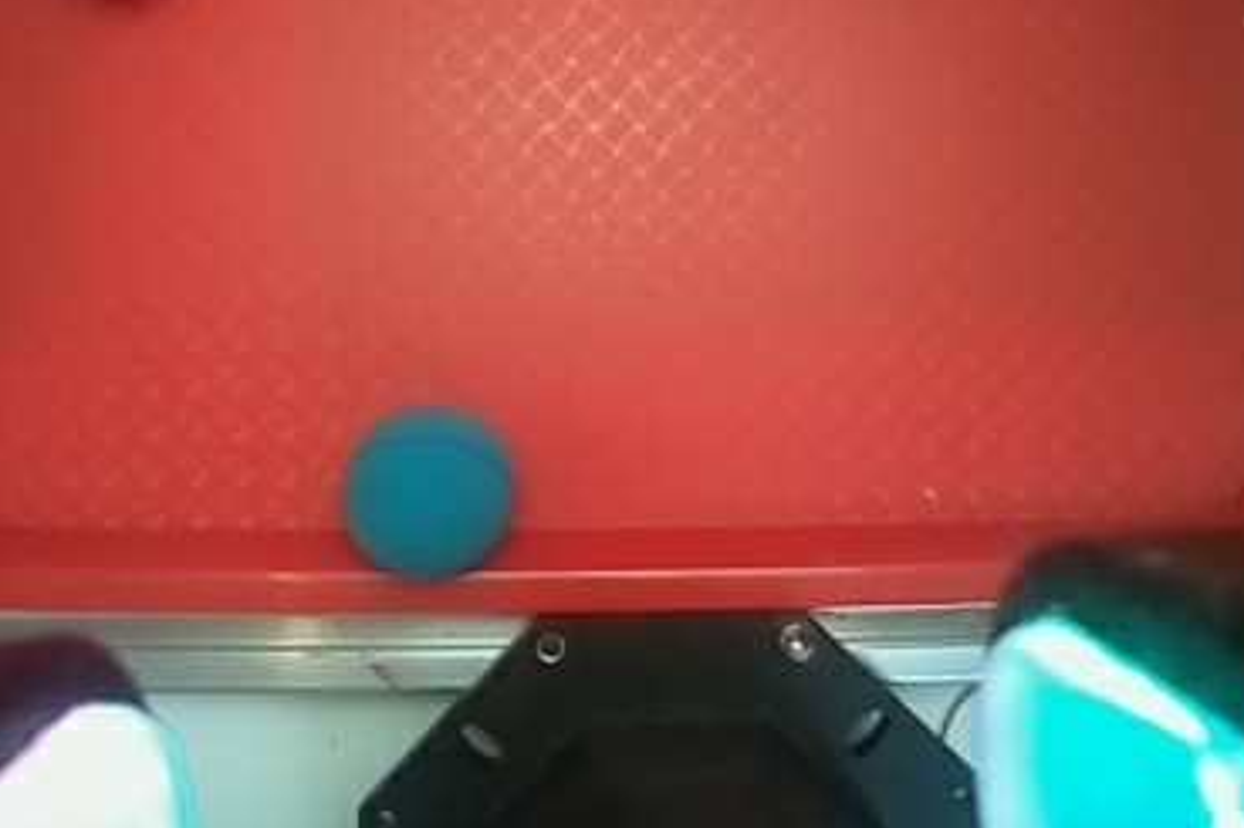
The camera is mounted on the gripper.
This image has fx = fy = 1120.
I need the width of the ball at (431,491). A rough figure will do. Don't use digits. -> four centimetres
